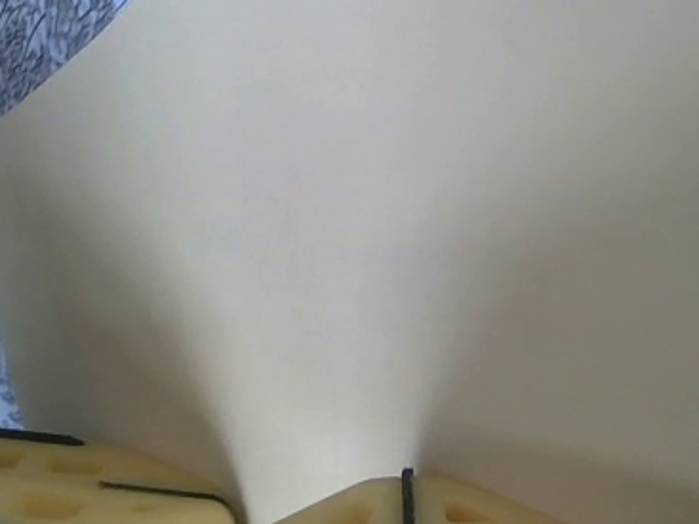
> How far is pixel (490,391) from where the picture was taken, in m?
About 0.084 m
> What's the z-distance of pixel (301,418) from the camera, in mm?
About 111 mm
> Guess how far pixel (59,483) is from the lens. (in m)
About 0.124 m
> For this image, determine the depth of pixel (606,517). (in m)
About 0.076 m
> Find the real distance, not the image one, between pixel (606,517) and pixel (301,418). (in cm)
About 4.8 cm
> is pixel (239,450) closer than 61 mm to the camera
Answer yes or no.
No
